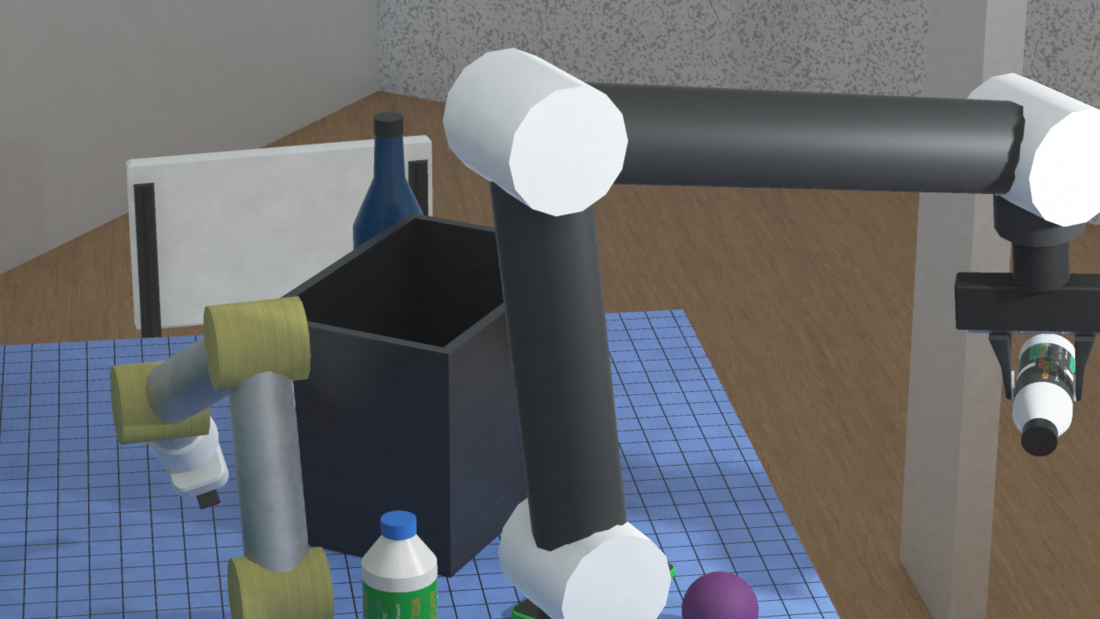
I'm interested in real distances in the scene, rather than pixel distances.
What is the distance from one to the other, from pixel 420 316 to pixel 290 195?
1.155 metres

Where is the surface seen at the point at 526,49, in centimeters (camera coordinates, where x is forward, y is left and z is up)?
(679.6, 5.5, 59.6)

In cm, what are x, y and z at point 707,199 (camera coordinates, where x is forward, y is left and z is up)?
(635.4, -33.8, 23.7)

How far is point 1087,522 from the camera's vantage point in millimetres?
4908

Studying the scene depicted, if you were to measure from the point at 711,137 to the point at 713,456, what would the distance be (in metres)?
0.773

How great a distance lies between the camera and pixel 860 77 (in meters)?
6.384

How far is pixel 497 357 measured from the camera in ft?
8.822

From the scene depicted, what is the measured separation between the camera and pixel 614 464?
2.268 m

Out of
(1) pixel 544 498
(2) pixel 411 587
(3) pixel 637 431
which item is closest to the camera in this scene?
(1) pixel 544 498

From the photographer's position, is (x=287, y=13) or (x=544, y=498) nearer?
(x=544, y=498)

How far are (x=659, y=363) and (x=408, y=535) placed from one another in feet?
2.314

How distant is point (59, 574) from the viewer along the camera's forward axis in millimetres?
2681

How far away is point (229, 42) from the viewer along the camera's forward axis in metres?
6.471

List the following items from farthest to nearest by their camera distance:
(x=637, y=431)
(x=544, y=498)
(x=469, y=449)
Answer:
(x=637, y=431), (x=469, y=449), (x=544, y=498)

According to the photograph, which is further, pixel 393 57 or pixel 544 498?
pixel 393 57

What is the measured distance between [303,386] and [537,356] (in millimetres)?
514

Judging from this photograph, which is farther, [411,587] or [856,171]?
[411,587]

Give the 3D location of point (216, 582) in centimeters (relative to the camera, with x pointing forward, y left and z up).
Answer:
(266.8, 30.1, -24.6)

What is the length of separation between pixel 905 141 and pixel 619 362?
2.956 ft

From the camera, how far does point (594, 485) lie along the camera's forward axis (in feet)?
7.410

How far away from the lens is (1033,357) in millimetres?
2521

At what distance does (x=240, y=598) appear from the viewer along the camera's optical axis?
231.2 cm

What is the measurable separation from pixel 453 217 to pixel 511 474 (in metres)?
3.507
